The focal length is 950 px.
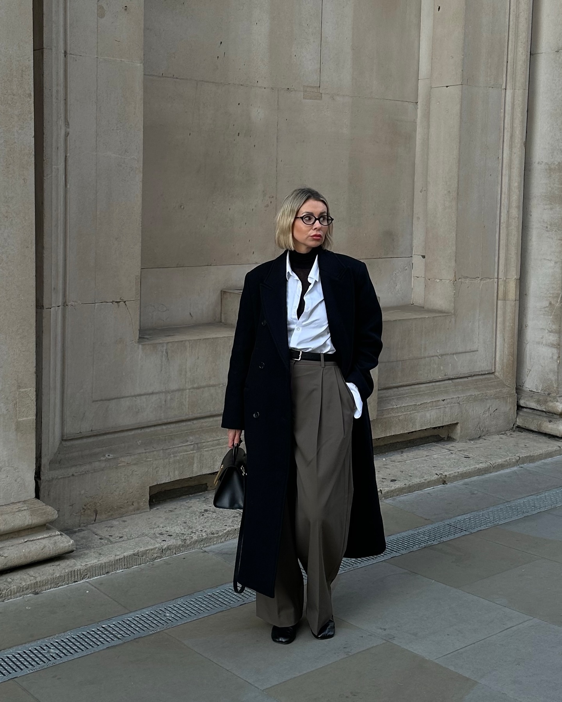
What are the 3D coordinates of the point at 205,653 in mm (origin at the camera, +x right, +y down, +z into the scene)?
(-326, 1315, 4125)

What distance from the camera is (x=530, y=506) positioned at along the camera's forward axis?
20.8ft

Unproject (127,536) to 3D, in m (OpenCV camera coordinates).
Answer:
(-0.87, 1.05, 5.39)

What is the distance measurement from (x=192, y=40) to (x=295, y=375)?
3.11 metres

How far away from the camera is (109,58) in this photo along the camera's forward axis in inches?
214

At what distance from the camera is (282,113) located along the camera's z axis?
22.6 ft

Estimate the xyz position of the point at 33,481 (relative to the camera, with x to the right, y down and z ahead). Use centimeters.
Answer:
(-130, 69, 500)

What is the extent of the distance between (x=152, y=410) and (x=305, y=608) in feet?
6.02

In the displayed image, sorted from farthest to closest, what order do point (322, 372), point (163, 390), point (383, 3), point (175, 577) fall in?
1. point (383, 3)
2. point (163, 390)
3. point (175, 577)
4. point (322, 372)

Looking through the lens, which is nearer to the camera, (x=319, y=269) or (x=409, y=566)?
(x=319, y=269)

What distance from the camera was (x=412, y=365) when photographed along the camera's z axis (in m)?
7.42

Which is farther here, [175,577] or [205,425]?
[205,425]

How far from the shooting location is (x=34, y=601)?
4652 millimetres

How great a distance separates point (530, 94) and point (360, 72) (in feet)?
5.24

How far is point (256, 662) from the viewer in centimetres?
404

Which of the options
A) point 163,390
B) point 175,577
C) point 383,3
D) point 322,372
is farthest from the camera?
point 383,3

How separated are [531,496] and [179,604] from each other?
2945 mm

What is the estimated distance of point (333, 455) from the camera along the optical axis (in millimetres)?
4141

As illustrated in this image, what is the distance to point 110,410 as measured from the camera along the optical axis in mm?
5715

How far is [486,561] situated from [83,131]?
3309 mm

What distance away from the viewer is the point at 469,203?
7617mm

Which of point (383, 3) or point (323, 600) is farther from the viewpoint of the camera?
point (383, 3)

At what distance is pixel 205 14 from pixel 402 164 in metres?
2.14
